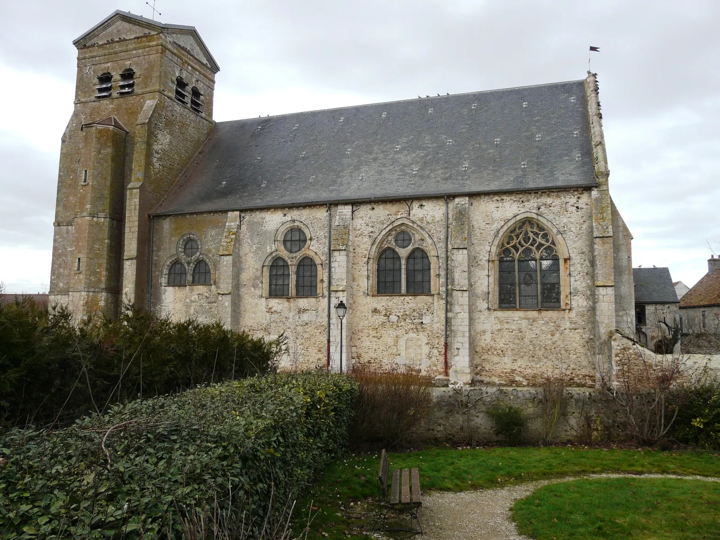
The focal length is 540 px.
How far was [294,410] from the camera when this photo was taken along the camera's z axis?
633 cm

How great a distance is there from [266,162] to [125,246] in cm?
583

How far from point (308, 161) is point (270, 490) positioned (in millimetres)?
15379

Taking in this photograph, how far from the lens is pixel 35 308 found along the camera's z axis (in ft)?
25.9

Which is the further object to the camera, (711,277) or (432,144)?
(711,277)

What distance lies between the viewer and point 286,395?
683cm

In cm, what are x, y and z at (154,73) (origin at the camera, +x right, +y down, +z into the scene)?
(-774, -741, 2033)

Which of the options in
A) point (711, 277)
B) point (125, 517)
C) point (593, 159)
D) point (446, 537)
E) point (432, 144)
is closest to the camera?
point (125, 517)

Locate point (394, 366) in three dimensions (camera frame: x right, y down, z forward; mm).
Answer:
(1029, 2844, 15906)

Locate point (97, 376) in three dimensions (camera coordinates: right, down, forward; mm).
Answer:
(-3705, 1499, 7621)

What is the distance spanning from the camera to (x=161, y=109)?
66.2 feet

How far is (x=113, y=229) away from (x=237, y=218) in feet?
16.2

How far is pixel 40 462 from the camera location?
11.8ft

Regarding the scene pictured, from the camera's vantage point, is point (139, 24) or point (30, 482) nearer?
point (30, 482)

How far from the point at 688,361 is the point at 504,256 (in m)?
5.67

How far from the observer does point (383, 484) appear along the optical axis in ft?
22.2

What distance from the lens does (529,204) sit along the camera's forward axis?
1560 cm

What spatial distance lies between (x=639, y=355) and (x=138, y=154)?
17.2 metres

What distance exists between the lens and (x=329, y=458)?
8.62 m

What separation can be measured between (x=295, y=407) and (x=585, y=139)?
13.7 metres

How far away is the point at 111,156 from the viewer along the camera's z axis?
19.5 meters

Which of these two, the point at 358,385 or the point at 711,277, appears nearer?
the point at 358,385

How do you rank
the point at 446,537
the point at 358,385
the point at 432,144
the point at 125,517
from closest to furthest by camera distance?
the point at 125,517, the point at 446,537, the point at 358,385, the point at 432,144
